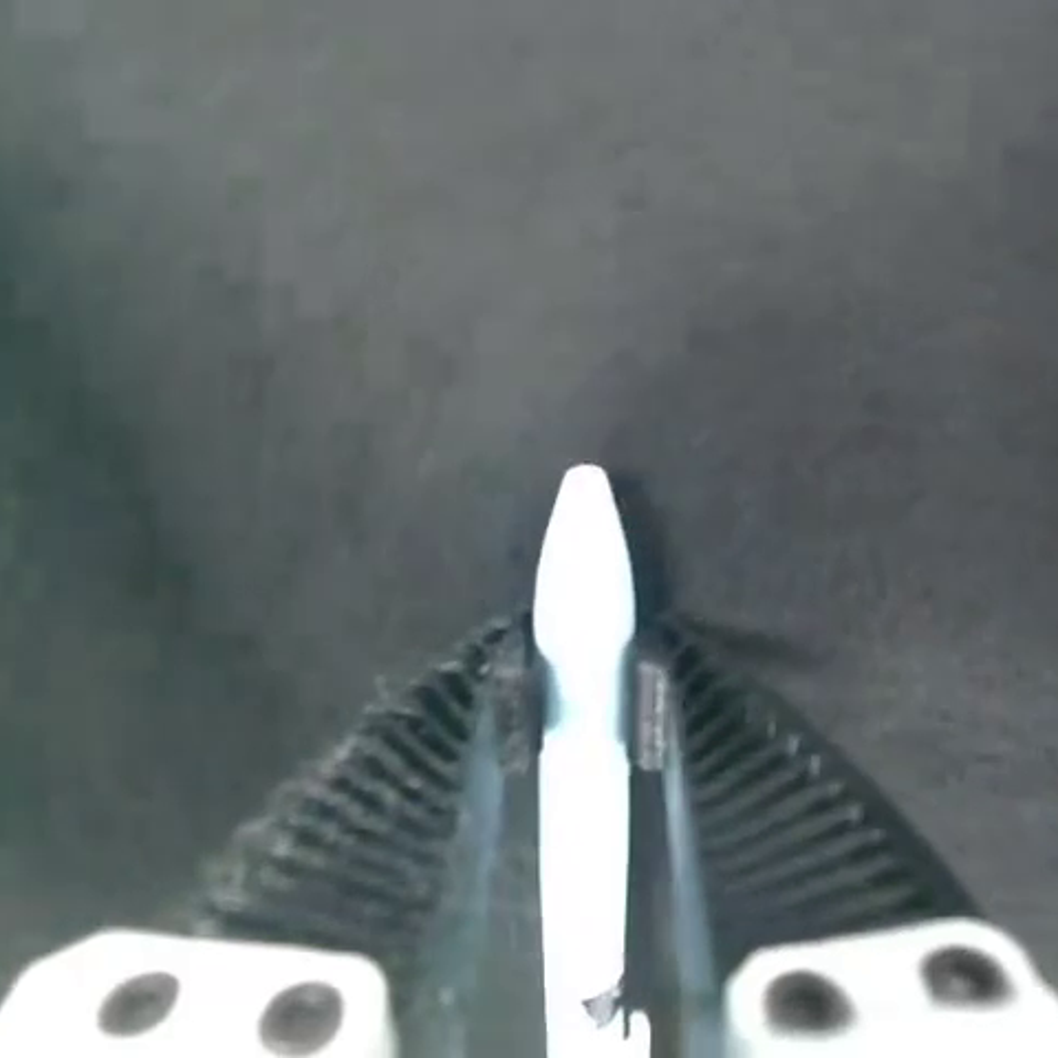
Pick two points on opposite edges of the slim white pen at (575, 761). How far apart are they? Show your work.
Physical size ≈ 1.1 cm
Opposite edges: (541, 761), (627, 761)
Size in pixels = 627 − 541 = 86 px
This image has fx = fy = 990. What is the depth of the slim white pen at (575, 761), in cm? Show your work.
Distance from the camera = focal length × physical size / size in pixels = 990 × 1.1 / 86 = 12.7 cm
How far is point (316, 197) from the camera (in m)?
0.10
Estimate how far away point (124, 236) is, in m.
0.11
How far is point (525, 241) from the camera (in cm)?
10.4
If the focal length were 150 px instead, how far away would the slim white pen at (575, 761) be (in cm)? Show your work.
Distance from the camera = focal length × physical size / size in pixels = 150 × 1.1 / 86 = 1.9 cm
